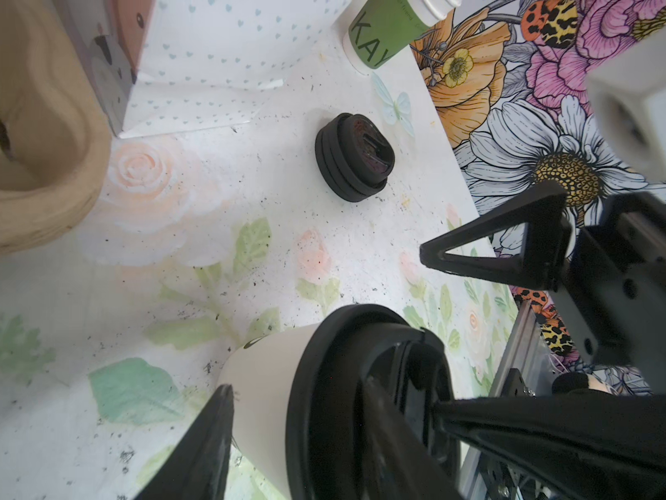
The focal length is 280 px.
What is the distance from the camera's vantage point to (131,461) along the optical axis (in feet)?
0.46

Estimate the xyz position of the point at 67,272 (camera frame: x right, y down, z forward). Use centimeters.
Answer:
(-14.4, 1.1, 13.5)

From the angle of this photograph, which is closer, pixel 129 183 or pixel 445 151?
pixel 129 183

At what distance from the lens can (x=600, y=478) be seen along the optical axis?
0.12 metres

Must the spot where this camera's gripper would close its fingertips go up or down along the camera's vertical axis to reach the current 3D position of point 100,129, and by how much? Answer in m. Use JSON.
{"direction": "up", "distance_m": 0.094}

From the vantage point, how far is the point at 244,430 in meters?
0.14

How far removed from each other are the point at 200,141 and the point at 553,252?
0.25 metres

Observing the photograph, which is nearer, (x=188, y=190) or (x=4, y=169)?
(x=4, y=169)

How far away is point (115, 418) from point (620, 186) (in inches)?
29.12

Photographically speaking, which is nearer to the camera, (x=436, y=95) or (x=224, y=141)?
(x=224, y=141)

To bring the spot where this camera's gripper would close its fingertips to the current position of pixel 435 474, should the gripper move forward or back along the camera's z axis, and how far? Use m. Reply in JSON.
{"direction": "back", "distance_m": 0.030}

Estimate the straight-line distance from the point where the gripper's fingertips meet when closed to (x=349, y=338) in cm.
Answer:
3.1

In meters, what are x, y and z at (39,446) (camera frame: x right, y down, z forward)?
(-0.136, 0.086, 0.117)

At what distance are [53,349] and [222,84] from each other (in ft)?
0.54

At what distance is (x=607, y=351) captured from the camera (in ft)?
0.50

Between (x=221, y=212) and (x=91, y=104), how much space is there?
11.0cm

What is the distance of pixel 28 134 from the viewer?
10.2 centimetres

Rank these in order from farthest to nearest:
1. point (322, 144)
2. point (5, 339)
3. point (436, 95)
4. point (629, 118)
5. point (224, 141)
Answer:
point (436, 95)
point (322, 144)
point (224, 141)
point (5, 339)
point (629, 118)

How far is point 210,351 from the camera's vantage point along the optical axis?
180 mm

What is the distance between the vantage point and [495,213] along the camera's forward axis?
0.18m

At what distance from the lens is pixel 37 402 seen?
0.390 ft

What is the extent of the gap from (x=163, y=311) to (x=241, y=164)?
0.411 ft

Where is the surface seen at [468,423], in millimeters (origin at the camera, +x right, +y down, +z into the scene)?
(52, 63, 120)

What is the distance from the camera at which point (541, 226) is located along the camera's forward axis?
0.18m

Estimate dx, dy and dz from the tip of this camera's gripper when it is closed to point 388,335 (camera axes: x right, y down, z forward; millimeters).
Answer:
(34, -17, 19)

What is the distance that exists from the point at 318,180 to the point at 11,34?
22.7 centimetres

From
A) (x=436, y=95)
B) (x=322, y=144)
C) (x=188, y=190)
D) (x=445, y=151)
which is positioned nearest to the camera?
(x=188, y=190)
